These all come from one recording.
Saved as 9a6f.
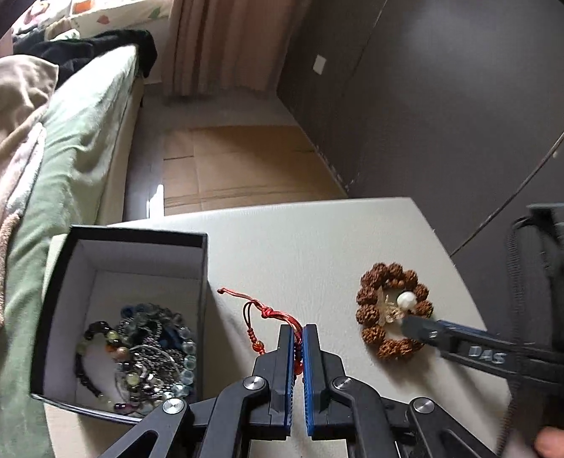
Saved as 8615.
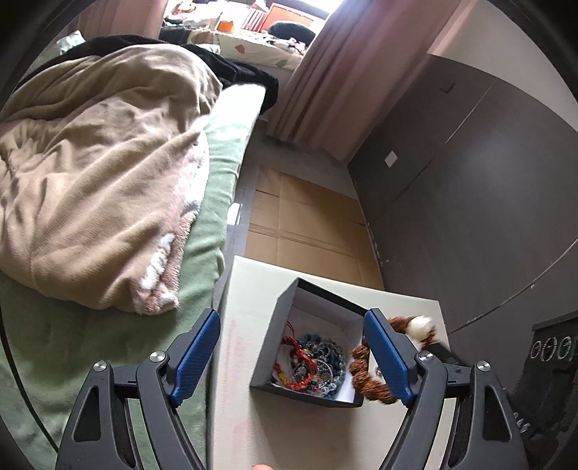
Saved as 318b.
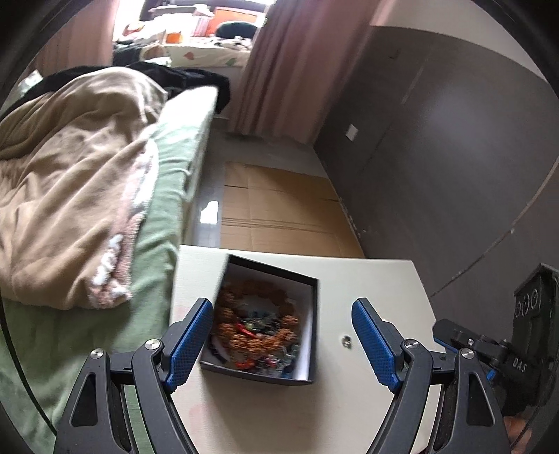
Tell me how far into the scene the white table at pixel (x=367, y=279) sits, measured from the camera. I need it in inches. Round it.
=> From the lens, the white table at pixel (x=367, y=279) is about 13 inches away.
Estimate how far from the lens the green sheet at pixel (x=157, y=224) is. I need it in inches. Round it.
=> From the viewpoint of this photo, the green sheet at pixel (x=157, y=224) is 11 inches away.
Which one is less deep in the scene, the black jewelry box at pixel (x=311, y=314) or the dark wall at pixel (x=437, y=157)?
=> Of the black jewelry box at pixel (x=311, y=314) and the dark wall at pixel (x=437, y=157), the shallower in depth is the black jewelry box.
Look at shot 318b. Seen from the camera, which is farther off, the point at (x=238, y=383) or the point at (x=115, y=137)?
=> Comparing how far the point at (x=238, y=383) and the point at (x=115, y=137) are from the camera, the farther is the point at (x=115, y=137).
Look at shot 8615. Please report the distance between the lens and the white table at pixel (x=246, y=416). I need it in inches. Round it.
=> Judging by eye, the white table at pixel (x=246, y=416) is 7 inches from the camera.
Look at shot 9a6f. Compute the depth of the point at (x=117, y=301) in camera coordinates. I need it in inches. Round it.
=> The point at (x=117, y=301) appears at a camera distance of 7 inches.
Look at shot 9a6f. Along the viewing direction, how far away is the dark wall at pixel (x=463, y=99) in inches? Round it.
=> The dark wall at pixel (x=463, y=99) is at a depth of 20 inches.
